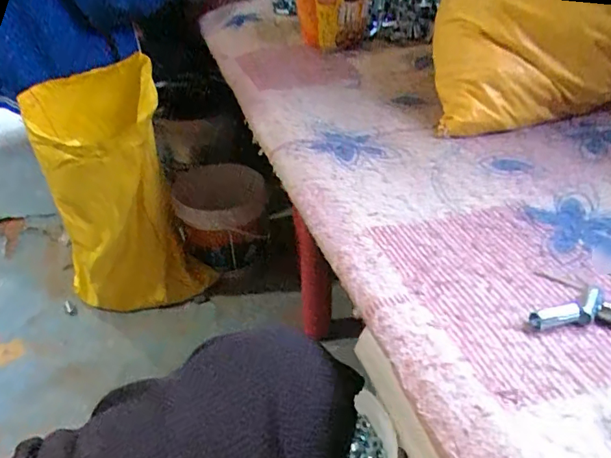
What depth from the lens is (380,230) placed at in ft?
1.460

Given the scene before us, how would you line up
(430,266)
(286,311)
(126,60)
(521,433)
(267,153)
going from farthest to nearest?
(286,311), (126,60), (267,153), (430,266), (521,433)

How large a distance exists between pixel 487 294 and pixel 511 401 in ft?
0.311

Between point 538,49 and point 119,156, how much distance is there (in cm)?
68.8

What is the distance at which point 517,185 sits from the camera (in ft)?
1.603

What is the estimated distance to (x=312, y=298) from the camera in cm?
108.4

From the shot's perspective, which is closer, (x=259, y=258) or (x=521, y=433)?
(x=521, y=433)

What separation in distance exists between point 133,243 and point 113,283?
3.61 inches

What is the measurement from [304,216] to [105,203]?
0.598m

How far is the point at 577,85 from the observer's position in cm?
57.1

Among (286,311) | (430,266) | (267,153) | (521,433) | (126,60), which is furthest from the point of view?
(286,311)

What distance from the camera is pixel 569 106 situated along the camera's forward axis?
1.870 feet

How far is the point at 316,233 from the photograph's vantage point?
450 millimetres

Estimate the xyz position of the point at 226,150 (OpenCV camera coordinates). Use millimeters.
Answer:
(-174, -174, 1111)

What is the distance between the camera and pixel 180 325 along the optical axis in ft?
3.474

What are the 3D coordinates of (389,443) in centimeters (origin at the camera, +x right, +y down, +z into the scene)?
(11.3, 28.6, 67.1)

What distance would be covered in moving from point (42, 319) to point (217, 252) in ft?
1.234

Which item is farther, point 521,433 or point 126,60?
point 126,60

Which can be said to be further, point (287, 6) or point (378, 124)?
point (287, 6)

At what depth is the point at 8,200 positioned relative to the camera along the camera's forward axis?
4.498ft

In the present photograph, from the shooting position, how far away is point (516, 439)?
0.885 feet

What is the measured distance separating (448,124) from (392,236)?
0.712 ft

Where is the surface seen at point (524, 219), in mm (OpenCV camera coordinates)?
(199, -9, 454)
